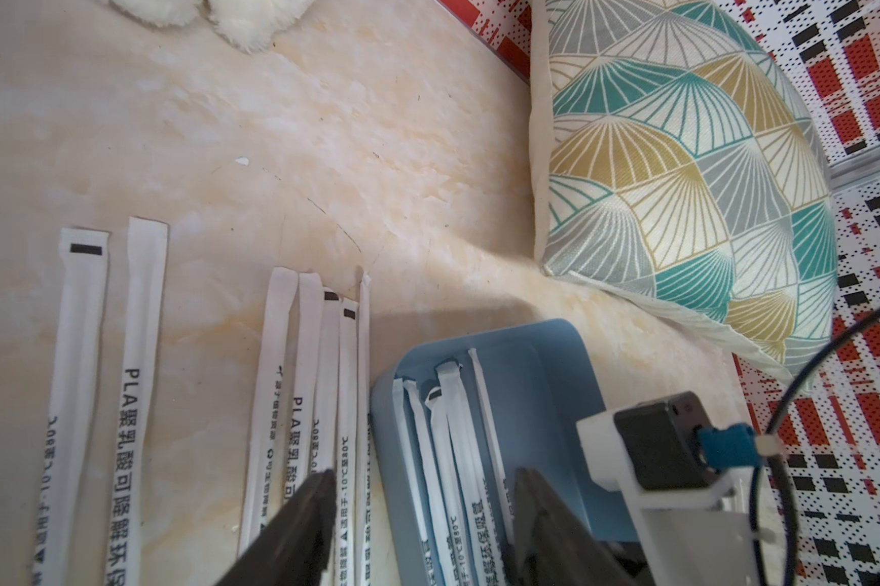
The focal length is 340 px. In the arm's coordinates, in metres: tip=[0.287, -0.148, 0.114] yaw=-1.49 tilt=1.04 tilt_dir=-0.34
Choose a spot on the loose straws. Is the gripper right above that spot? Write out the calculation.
Loose straws: at (141, 363)
Where the gripper would land: (306, 478)
Error right in the picture ≈ -0.079 m
Error up in the picture ≈ 0.043 m
Picture right, in the arm's axes = (cos(yaw), sin(yaw)) = (cos(-1.49), sin(-1.49)) = (0.081, -0.997)
Picture up, in the arm's axes = (-sin(yaw), cos(yaw)) = (0.997, 0.081)
Move = error right × picture right + error up × picture up = -0.079 × (0.081, -0.997) + 0.043 × (0.997, 0.081) = (0.036, 0.082) m
Goal = tip + move = (0.287, -0.148) + (0.036, 0.082) = (0.323, -0.066) m
Distance to move = √(0.036² + 0.082²) = 0.090 m
Lined up (within 0.02 m)? 0.090 ≥ 0.02, so no
